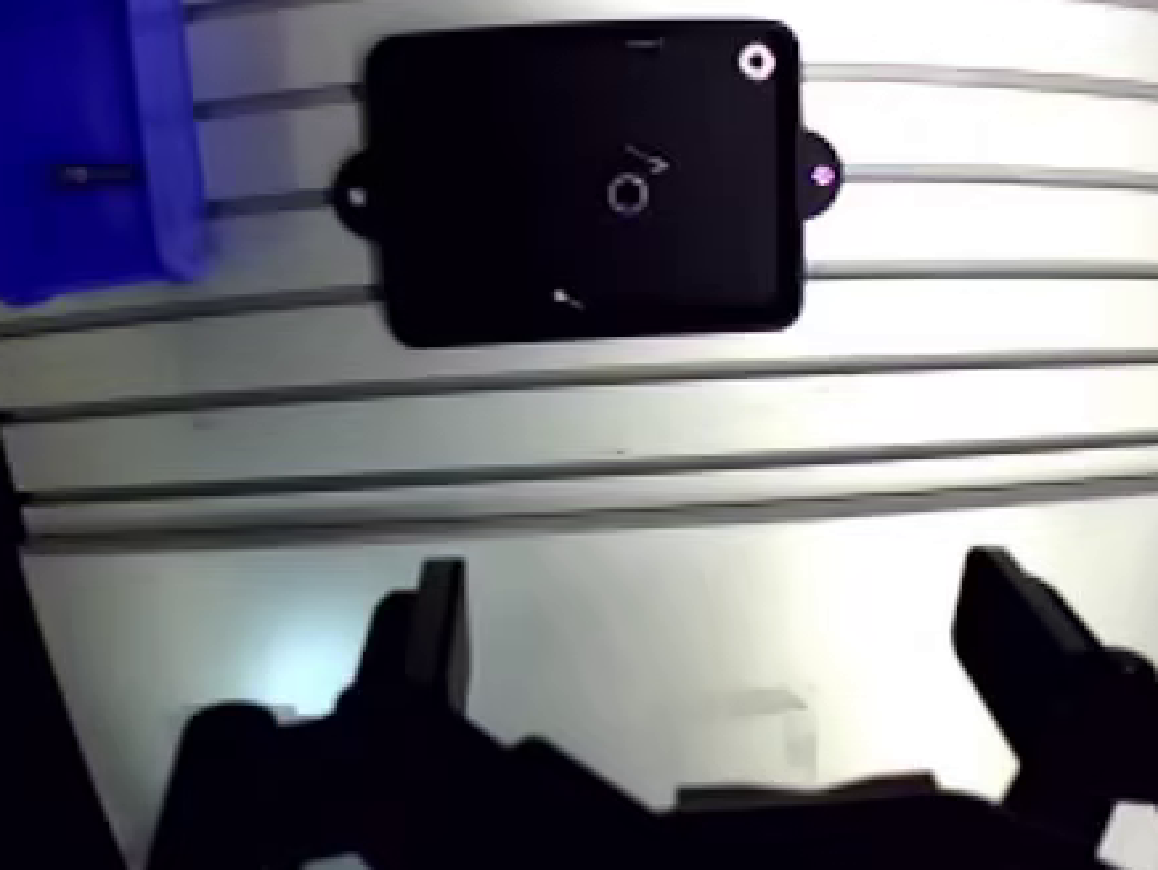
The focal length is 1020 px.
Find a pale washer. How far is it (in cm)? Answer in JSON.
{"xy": [756, 62], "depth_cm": 44.6}
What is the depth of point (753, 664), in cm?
56.4
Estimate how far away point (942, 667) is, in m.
0.564
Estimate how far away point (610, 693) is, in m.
0.572
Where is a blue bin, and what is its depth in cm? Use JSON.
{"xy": [30, 62], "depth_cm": 44.1}
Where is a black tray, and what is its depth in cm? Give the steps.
Position in the image: (478, 216)
Edges: (324, 195), (843, 166)
Size in the image = √((843 - 324)² + (195 - 166)²) = 520 px
Real size ≈ 24.9 cm
Distance from the camera = focal length · real size / size in the image = 1020 · 24.9 / 520 = 48.8 cm
